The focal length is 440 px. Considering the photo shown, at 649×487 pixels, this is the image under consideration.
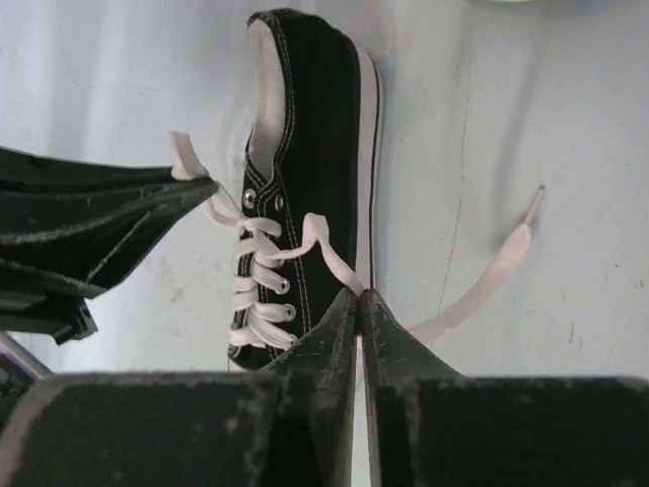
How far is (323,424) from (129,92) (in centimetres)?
42.3

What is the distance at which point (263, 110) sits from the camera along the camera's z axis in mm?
238

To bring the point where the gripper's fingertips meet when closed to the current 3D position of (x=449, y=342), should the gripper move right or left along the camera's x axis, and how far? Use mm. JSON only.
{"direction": "right", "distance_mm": 58}

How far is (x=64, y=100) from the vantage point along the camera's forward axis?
464 millimetres

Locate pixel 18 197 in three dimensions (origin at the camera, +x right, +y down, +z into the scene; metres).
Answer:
(-0.115, -0.018, 0.174)

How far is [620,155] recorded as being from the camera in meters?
0.188

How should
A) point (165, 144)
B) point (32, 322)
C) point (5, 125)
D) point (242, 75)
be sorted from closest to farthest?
1. point (32, 322)
2. point (242, 75)
3. point (165, 144)
4. point (5, 125)

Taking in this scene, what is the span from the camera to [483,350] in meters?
0.226

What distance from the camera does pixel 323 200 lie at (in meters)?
0.239

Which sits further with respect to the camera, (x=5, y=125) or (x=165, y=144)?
(x=5, y=125)

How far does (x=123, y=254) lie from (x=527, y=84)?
22.3 centimetres

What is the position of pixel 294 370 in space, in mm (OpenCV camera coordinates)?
(-5, 23, 80)

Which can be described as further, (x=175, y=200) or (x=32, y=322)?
(x=175, y=200)

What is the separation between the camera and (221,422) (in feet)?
0.108

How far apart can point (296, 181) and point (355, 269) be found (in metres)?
0.058

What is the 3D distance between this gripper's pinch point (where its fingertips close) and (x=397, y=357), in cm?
6.4

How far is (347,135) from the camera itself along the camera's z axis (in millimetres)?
237

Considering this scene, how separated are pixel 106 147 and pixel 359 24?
0.277 meters

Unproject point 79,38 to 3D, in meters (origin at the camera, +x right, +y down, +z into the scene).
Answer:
(-0.239, -0.201, 0.444)

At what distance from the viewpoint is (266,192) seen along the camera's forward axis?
236 millimetres

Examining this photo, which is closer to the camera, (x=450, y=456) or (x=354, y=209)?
(x=450, y=456)

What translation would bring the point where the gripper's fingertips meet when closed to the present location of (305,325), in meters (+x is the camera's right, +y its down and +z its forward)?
(-0.022, 0.028, 0.102)

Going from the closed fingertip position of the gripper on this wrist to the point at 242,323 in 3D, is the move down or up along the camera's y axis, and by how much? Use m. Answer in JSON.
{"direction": "down", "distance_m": 0.027}

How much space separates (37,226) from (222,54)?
0.212 metres

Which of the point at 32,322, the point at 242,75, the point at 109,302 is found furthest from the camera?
the point at 109,302

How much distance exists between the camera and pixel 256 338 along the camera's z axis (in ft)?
0.828

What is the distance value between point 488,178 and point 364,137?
7.1 cm
